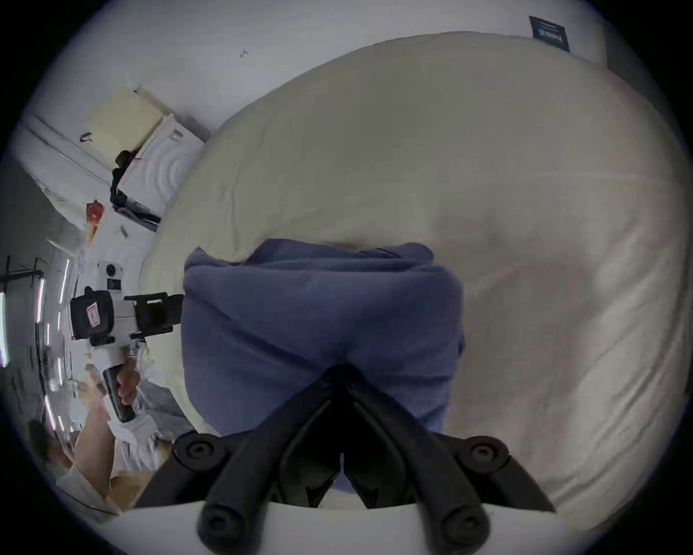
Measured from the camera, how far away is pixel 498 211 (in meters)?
0.108

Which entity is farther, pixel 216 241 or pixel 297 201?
pixel 216 241

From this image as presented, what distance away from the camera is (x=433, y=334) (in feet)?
0.311

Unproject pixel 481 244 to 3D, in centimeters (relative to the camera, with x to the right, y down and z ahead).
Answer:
(8.4, -2.1, 10.9)

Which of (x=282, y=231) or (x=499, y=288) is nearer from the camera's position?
(x=499, y=288)

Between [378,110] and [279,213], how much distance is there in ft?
0.587

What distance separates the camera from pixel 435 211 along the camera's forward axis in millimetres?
129

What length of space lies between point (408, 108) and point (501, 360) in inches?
10.19

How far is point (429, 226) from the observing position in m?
0.129

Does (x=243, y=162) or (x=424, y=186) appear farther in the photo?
(x=243, y=162)

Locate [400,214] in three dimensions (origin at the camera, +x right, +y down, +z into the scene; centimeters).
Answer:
(3.9, -4.6, 14.1)

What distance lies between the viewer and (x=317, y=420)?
0.063 m

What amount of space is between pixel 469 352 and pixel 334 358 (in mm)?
75

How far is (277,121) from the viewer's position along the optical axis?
34.4 centimetres

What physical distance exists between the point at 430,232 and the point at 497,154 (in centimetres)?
9.8

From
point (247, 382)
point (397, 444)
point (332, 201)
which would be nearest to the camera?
point (397, 444)

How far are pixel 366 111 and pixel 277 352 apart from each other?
0.941 feet

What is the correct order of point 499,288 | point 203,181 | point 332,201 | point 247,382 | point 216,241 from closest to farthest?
1. point 499,288
2. point 247,382
3. point 332,201
4. point 216,241
5. point 203,181

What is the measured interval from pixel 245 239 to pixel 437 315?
0.723ft

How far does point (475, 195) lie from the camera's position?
0.389 feet

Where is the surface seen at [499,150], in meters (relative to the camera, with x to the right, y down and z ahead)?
(0.127, -0.106, 0.117)

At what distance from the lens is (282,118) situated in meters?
0.338

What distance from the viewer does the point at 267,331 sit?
0.117 metres
